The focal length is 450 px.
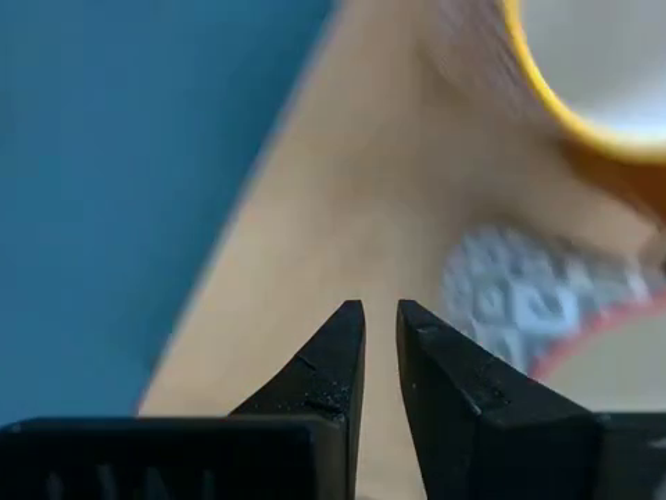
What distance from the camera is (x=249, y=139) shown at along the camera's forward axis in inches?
9.62

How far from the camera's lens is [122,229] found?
25.6 centimetres

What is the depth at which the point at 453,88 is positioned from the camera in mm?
203

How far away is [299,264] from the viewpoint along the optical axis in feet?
0.74

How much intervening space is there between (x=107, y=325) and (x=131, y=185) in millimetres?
89

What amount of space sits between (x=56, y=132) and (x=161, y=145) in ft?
0.17

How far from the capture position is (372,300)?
0.24 metres

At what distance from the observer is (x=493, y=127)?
21.0 centimetres

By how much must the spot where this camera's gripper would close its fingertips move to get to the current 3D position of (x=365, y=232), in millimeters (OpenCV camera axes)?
(2, -27, 114)

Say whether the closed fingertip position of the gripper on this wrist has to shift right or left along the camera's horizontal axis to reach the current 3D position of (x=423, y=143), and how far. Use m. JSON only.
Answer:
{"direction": "right", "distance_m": 0.028}

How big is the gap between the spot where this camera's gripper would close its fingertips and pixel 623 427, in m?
0.07

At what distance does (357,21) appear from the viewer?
7.54 inches

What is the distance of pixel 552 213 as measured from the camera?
22.7cm

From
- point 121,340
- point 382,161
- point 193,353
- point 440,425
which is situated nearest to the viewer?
point 440,425

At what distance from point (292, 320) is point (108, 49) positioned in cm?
16.3

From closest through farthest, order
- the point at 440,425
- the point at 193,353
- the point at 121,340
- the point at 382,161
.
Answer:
the point at 440,425
the point at 382,161
the point at 193,353
the point at 121,340

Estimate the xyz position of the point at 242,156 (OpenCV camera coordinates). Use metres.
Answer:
(-0.049, -0.051, 0.247)

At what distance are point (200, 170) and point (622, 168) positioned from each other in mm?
201

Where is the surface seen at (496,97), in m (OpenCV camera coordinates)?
(0.076, -0.071, 0.205)

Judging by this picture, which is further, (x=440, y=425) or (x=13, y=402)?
(x=13, y=402)

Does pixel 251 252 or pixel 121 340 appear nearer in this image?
pixel 251 252

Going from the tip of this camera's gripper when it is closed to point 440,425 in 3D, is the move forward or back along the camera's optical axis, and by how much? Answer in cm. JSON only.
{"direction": "back", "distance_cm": 3.7}

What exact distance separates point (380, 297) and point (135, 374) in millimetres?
167

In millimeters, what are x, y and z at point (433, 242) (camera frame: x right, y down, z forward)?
(51, -4, 227)

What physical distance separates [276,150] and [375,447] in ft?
0.60

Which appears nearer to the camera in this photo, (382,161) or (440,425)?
(440,425)

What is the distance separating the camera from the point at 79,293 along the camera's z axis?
0.873 feet
